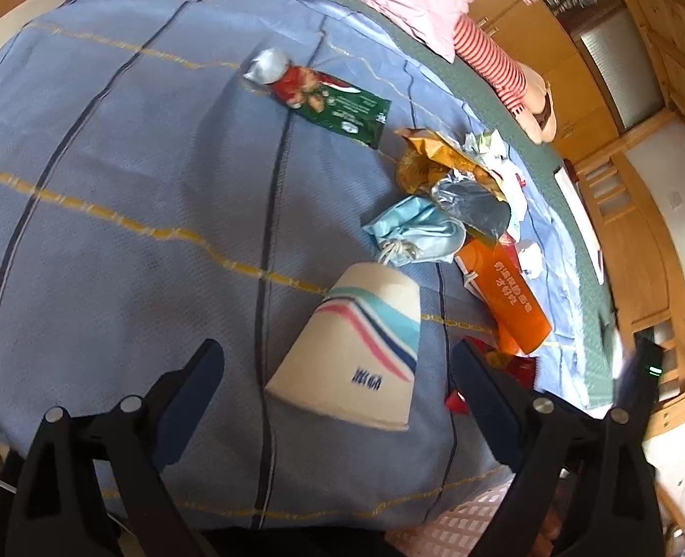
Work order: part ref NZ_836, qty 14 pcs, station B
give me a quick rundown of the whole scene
A black two-fingered gripper is over a fabric-covered surface with a cup, a small pouch and a bunch of wrappers on it. Wooden furniture and part of a person's legs are visible in the background at the upper right.
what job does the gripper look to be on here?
Probably picking up litter
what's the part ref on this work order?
The part ref is NZ_836.
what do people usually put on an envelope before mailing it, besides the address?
A postage stamp
Compute the depth of pixel (x=159, y=291) in camera coordinates. [metres]
0.139
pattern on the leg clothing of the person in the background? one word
Striped
